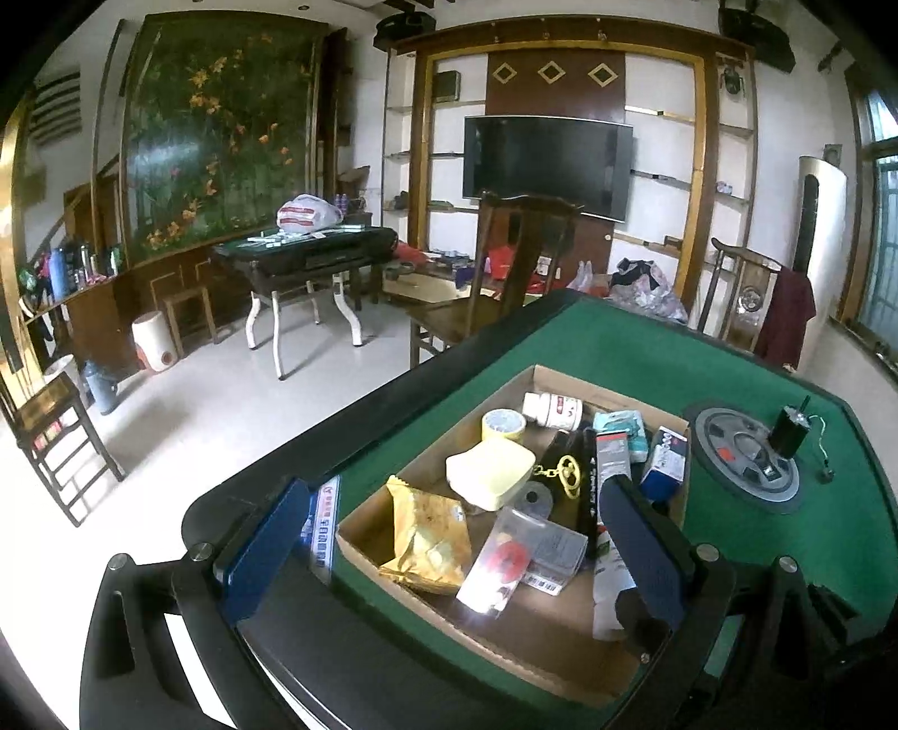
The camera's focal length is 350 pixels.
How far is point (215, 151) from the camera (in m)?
1.646
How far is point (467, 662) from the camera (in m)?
0.148
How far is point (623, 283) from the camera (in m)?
1.745
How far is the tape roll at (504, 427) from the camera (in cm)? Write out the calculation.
Real size ~ 3.8 cm
Opposite edges: (482, 425), (526, 423)
Size in the image = sqrt((526 - 482)**2 + (425 - 423)**2) = 44 px
Depth = focal length * real size / size in the image = 350 * 3.8 / 44 = 30.2 cm
